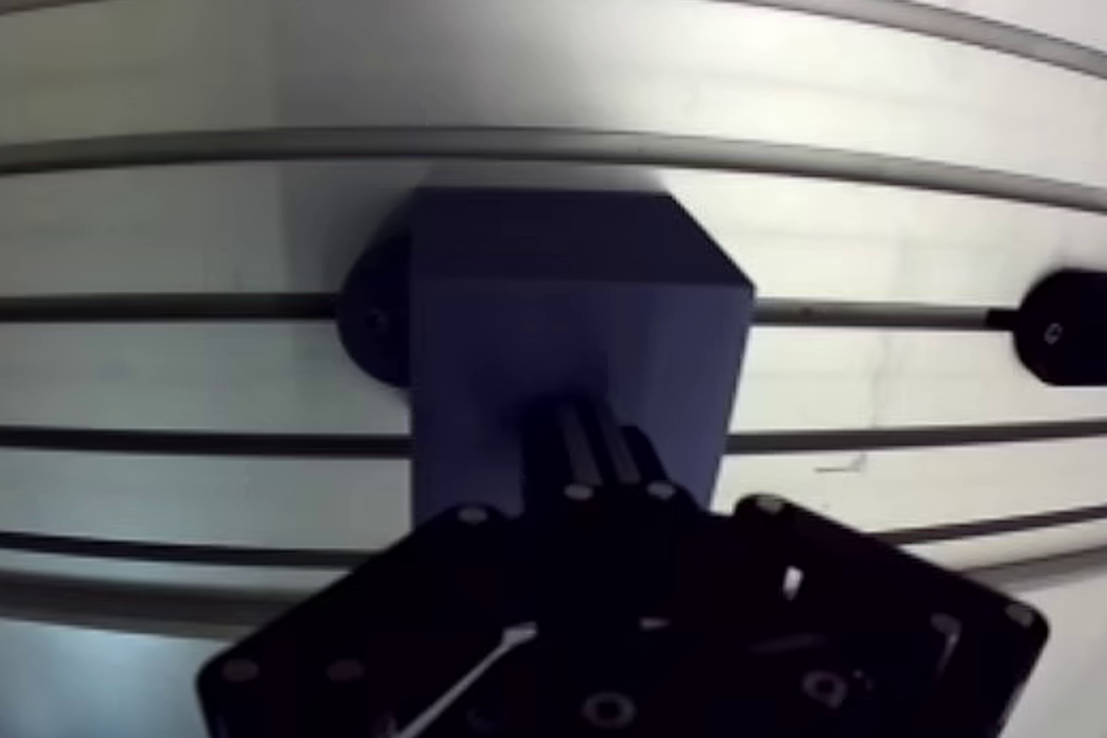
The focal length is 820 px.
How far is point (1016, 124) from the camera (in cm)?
21.4
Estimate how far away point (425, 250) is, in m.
0.18
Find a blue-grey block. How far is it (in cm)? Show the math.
Pixel: (583, 297)
Edge pixels: (409, 356), (742, 348)
Span in pixels = √((742 - 409)² + (356 - 348)²) = 333 px
Actual span ≈ 7.3 cm
Depth = focal length × actual span / span in pixels = 820 × 7.3 / 333 = 18.0 cm
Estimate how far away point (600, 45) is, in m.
0.21
